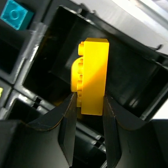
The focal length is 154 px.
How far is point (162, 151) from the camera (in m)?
0.03
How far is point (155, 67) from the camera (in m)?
0.23
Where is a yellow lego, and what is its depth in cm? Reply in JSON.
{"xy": [91, 75], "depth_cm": 13.0}
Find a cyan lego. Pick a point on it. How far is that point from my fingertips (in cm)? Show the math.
Where the fingertips would meet: at (89, 95), depth ~ 14.9 cm
Cyan lego: at (14, 14), depth ~ 21.7 cm
Forward = object depth - fingertip depth = 21.7 - 14.9 = 6.8 cm
Right of the fingertips ~ -10.7 cm
Down from the fingertips ~ -10.6 cm
Straight-line distance = sqrt(forward**2 + right**2 + down**2) = sqrt(6.8**2 + (-10.7)**2 + (-10.6)**2) = 16.5 cm
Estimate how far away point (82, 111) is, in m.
0.14
